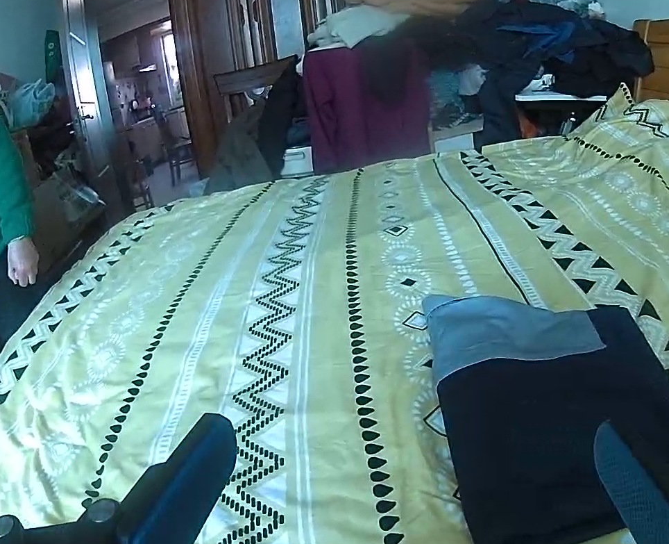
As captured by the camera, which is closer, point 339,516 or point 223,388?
point 339,516

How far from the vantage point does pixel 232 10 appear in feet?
6.163

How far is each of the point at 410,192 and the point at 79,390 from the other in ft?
2.938

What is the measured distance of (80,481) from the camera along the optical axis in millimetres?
412

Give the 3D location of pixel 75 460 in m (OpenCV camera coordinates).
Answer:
(-0.353, 0.230, 0.445)

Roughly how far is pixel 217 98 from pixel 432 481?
7.011ft

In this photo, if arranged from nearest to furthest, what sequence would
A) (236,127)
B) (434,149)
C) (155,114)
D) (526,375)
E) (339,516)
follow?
(339,516)
(526,375)
(434,149)
(236,127)
(155,114)

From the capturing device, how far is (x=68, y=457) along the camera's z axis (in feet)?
1.469

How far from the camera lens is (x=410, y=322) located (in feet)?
1.960

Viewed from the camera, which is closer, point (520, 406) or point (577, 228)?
point (520, 406)

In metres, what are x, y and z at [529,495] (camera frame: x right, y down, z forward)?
(0.155, 0.185, 0.291)

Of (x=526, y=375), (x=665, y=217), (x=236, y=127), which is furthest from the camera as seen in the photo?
(x=236, y=127)

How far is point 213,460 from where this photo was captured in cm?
9.4

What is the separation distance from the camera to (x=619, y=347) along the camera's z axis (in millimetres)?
419

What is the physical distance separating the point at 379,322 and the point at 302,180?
0.892 m

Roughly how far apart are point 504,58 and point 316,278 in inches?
50.74

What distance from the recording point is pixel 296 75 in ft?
5.606

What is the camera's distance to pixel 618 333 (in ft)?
1.444

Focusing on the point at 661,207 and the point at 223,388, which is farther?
the point at 661,207

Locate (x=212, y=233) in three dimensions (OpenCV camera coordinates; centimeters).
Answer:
(-32.0, -10.0, 107.5)

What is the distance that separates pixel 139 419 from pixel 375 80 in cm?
145.2

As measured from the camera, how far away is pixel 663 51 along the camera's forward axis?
3.527 feet

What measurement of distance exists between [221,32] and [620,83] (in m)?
1.881
